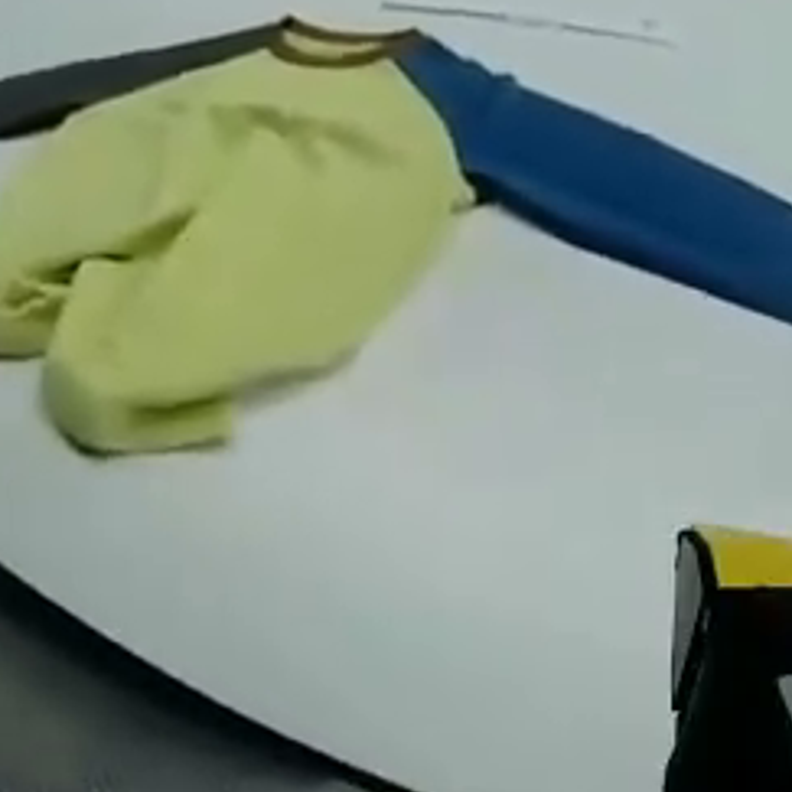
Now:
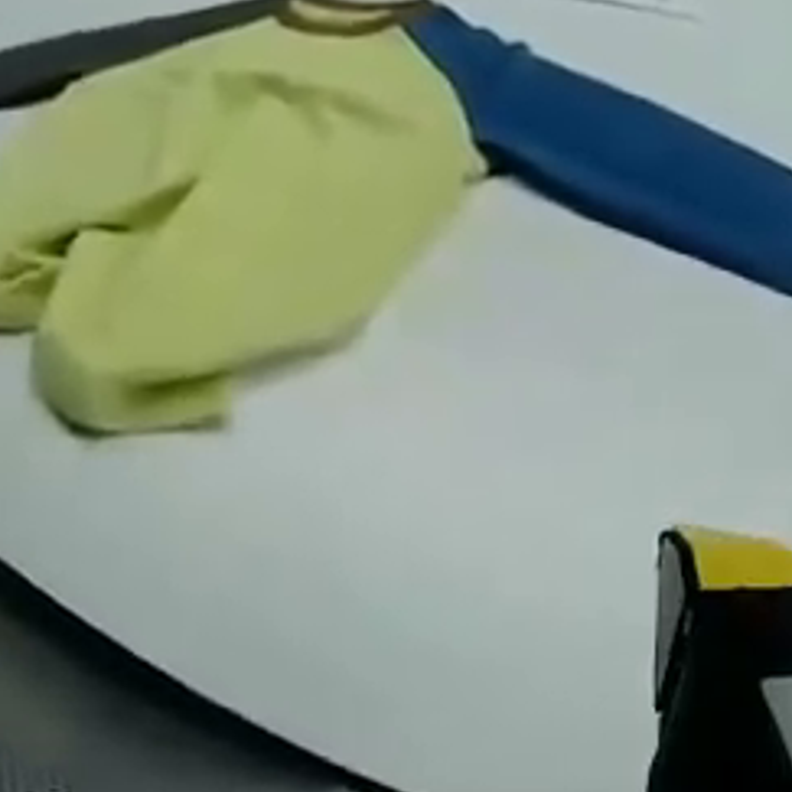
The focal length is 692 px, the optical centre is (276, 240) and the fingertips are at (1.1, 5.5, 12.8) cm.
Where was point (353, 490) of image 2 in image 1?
[351, 505]
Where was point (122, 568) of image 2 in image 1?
[129, 580]
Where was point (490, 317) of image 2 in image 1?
[480, 341]
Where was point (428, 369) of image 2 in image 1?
[422, 391]
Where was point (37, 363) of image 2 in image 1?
[45, 387]
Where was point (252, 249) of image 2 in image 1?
[250, 277]
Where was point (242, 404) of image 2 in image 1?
[245, 425]
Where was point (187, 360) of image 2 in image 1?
[190, 383]
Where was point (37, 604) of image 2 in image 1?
[41, 610]
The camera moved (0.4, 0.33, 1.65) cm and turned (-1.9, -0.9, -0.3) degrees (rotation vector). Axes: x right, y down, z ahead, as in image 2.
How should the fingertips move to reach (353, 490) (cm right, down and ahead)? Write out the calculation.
Match in image 1: (351, 505)
Lens distortion: too large to triangulate
Depth by eye: about 26.0 cm
Right of the camera: about 3.1 cm
Down from the camera: about 9.9 cm
Offset = (right, down, depth) - fingertips = (3.1, 9.9, 26.0) - (1.1, 5.5, 12.8) = (2.0, 4.4, 13.2) cm
If I closed now, would that point be between the fingertips? no
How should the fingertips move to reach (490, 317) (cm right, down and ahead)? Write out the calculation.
Match in image 1: (480, 341)
Lens distortion: small
Corrected for the turn = (480, 341) rotated by (1.9, 0.9, 0.3) degrees = (490, 319)
Parallax in y = 319 - 317 = 2 px, too small to triangulate
Depth by eye: about 30.9 cm
Right of the camera: about 9.9 cm
Down from the camera: about 3.6 cm
Offset = (right, down, depth) - fingertips = (9.9, 3.6, 30.9) - (1.1, 5.5, 12.8) = (8.8, -1.9, 18.1) cm
If I closed now, would that point be between the fingertips? no
